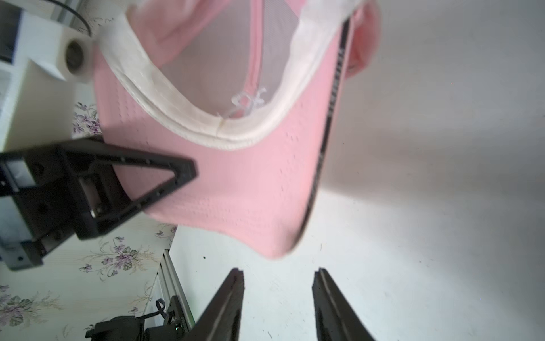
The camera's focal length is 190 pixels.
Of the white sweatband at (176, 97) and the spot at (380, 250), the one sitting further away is the spot at (380, 250).
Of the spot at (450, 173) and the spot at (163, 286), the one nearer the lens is the spot at (450, 173).
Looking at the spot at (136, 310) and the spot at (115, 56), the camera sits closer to the spot at (115, 56).
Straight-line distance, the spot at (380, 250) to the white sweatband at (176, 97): 20.9 cm.
